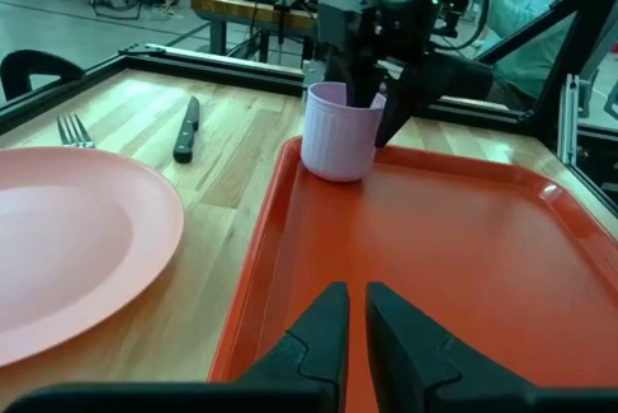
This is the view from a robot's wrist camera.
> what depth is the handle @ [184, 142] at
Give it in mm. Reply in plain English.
483 millimetres.
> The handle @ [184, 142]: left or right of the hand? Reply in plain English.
The handle @ [184, 142]? left.
